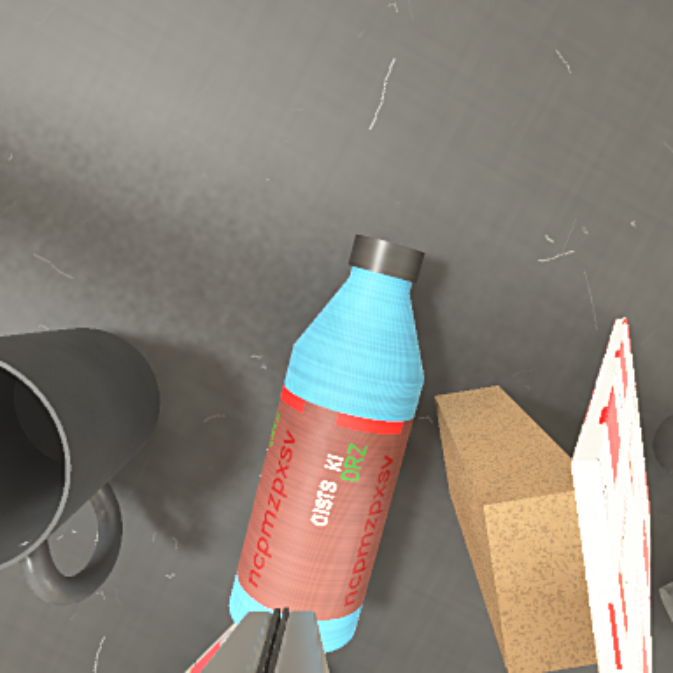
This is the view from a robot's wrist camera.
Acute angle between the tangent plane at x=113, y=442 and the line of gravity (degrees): 2
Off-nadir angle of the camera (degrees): 7
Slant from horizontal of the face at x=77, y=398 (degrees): 88
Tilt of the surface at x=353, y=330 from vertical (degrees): 61
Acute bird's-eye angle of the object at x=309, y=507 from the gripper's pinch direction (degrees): 75
